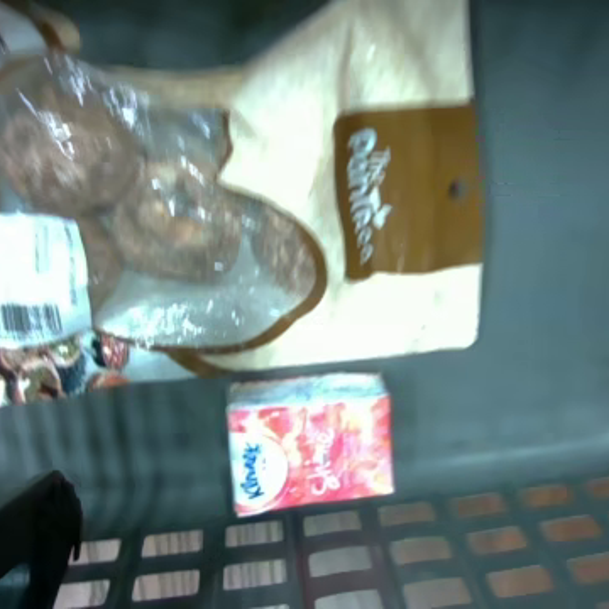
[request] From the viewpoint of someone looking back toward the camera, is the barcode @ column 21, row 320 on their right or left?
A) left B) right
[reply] B
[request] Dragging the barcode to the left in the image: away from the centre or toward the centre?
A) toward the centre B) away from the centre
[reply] B
